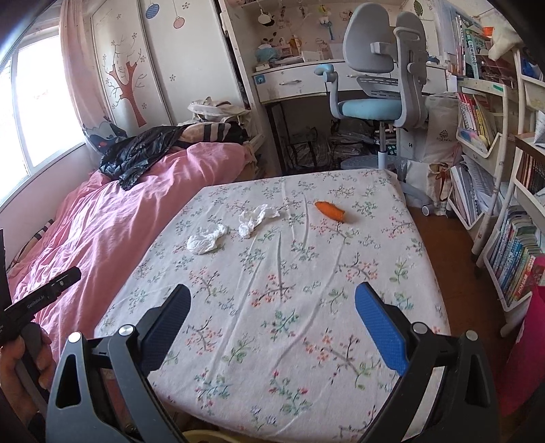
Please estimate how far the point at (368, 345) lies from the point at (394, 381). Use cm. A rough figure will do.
Around 5 centimetres
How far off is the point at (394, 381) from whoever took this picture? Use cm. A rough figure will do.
Around 13 centimetres
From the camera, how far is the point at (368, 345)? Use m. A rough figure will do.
Around 0.17 metres
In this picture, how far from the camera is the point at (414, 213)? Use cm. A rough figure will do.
Around 91 centimetres
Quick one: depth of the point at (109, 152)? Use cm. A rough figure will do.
Around 103 centimetres
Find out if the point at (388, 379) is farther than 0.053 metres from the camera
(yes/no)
Yes
